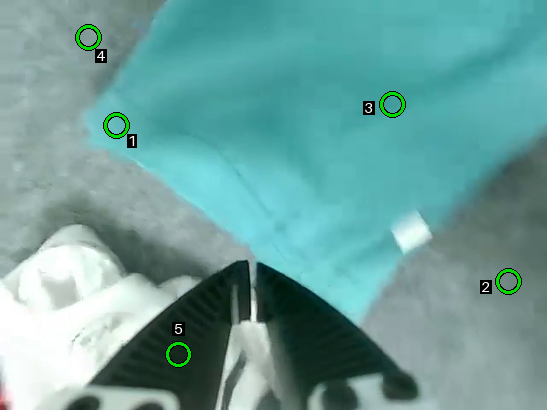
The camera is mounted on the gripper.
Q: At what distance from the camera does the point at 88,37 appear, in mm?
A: 168mm
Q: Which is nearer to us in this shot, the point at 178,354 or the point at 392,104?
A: the point at 178,354
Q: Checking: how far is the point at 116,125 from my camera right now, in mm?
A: 179mm
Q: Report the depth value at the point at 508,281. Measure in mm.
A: 185mm
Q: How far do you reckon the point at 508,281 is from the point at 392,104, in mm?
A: 102mm
